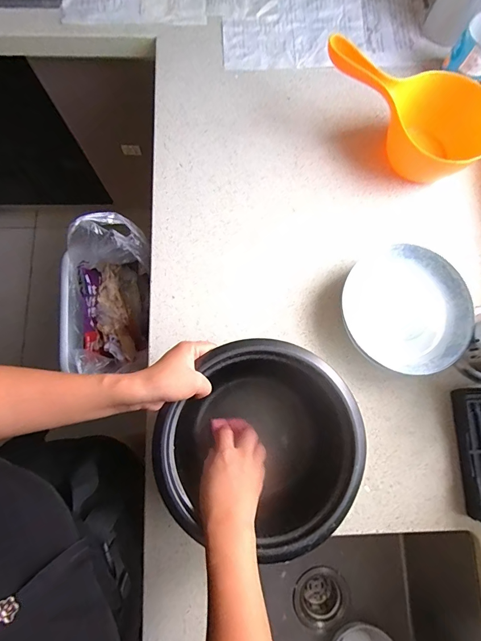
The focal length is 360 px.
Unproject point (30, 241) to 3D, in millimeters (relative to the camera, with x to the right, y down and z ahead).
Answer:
(-875, -330, 1492)

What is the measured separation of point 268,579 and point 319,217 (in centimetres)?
68.6

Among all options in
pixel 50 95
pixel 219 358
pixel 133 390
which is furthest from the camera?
pixel 50 95

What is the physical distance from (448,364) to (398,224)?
0.247 meters

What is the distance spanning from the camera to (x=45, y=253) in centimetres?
152.7

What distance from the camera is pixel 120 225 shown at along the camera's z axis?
1.996 ft

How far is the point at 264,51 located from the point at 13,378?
69.1 centimetres

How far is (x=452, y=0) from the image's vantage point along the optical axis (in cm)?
62.0

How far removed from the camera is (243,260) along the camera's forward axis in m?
0.583

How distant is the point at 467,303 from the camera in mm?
537

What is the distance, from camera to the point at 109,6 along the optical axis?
68.3 cm

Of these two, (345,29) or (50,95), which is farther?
(50,95)

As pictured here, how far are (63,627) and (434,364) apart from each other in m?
0.511

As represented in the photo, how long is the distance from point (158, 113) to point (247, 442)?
577 mm

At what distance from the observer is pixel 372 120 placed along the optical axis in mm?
646

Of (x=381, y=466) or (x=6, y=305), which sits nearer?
(x=381, y=466)

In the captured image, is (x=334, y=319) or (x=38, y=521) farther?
(x=334, y=319)

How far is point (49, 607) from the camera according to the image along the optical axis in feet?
0.726

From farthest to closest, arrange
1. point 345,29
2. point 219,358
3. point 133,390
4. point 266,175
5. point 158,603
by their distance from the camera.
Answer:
1. point 345,29
2. point 266,175
3. point 158,603
4. point 219,358
5. point 133,390

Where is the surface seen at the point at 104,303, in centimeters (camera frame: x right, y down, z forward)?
(-27.0, -3.4, 70.9)

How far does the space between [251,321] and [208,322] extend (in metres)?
0.067

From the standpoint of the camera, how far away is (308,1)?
692 mm

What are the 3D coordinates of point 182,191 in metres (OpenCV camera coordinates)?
(-0.099, -0.219, 0.609)
